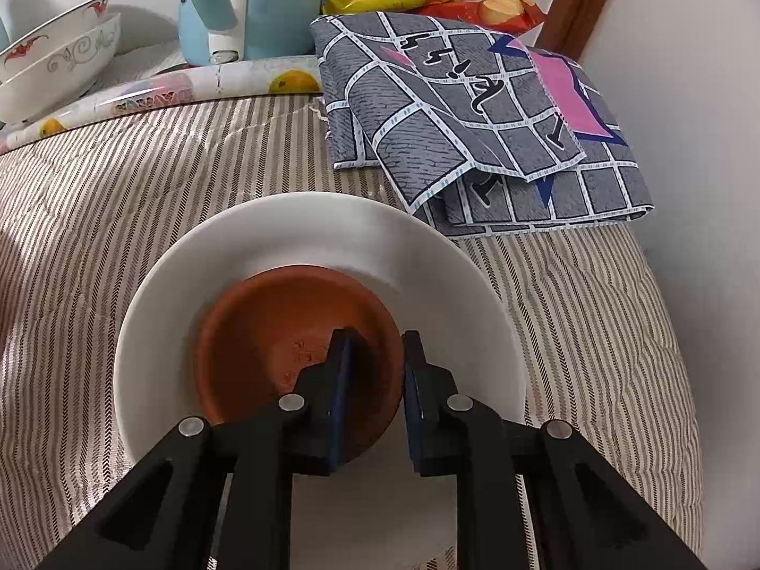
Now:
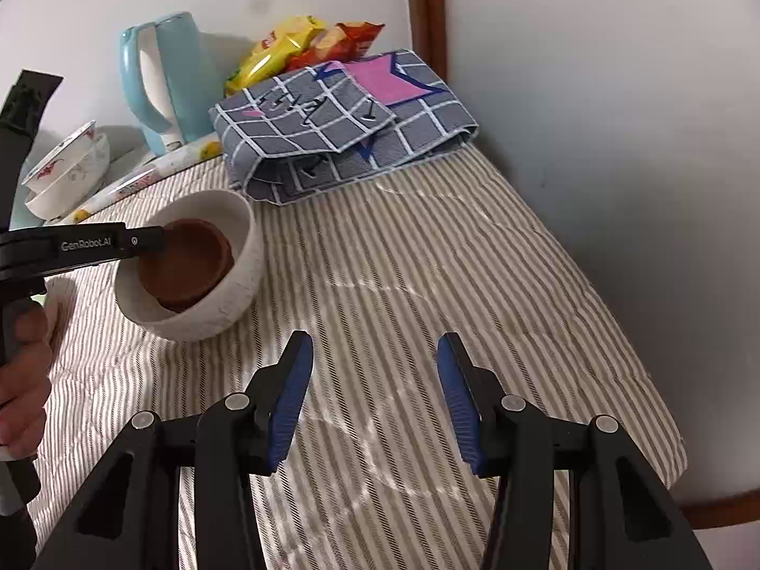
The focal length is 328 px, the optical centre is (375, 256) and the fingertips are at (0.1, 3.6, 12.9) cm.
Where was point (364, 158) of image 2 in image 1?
[542, 197]
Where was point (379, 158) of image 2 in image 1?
[558, 204]
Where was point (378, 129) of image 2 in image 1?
[568, 166]
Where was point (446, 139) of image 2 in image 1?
[627, 213]
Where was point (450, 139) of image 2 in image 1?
[629, 214]
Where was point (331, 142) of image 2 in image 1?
[516, 162]
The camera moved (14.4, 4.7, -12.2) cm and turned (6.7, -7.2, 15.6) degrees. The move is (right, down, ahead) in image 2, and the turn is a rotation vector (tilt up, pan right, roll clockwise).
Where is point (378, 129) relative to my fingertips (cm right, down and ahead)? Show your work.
Same point in image 1: (568, 166)
Lens distortion: too large to triangulate
Estimated depth ≈ 32.8 cm
Right of the camera ≈ 0.3 cm
Down from the camera ≈ -13.5 cm
From the fingertips = (right, down, depth) − fingertips = (0.3, -13.5, 32.8) − (0.1, 3.6, 12.9) = (0.2, -17.1, 19.9) cm
Is that point where the fingertips would close? no
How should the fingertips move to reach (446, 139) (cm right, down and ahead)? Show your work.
Same point in image 1: (627, 213)
Lens distortion: too large to triangulate
Estimated depth ≈ 30.6 cm
Right of the camera ≈ 7.1 cm
Down from the camera ≈ -11.6 cm
From the fingertips = (right, down, depth) − fingertips = (7.1, -11.6, 30.6) − (0.1, 3.6, 12.9) = (7.0, -15.2, 17.7) cm
Is that point where the fingertips would close? no
